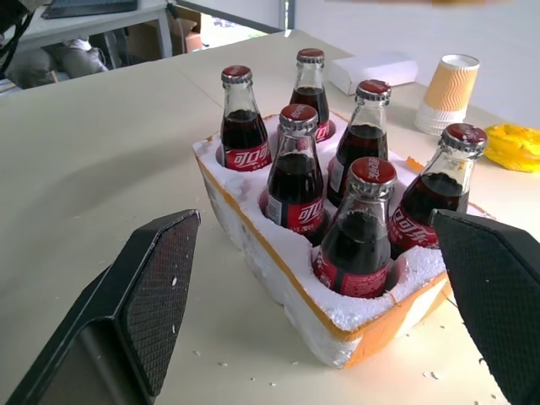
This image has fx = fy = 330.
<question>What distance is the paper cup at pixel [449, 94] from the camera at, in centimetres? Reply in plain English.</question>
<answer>The paper cup at pixel [449, 94] sits 50.6 cm from the camera.</answer>
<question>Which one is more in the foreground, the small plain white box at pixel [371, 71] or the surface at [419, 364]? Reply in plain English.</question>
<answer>Between the small plain white box at pixel [371, 71] and the surface at [419, 364], the one that comes first in depth is the surface at [419, 364].</answer>
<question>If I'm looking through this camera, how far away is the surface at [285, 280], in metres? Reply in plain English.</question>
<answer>Looking through the camera, the surface at [285, 280] is about 0.247 m away.</answer>
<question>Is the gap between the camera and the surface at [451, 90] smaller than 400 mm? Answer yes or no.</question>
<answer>No</answer>
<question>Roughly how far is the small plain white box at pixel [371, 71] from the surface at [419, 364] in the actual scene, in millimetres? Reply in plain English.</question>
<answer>The distance of the small plain white box at pixel [371, 71] from the surface at [419, 364] is about 521 mm.</answer>
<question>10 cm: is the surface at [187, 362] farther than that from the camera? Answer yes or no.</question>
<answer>Yes</answer>
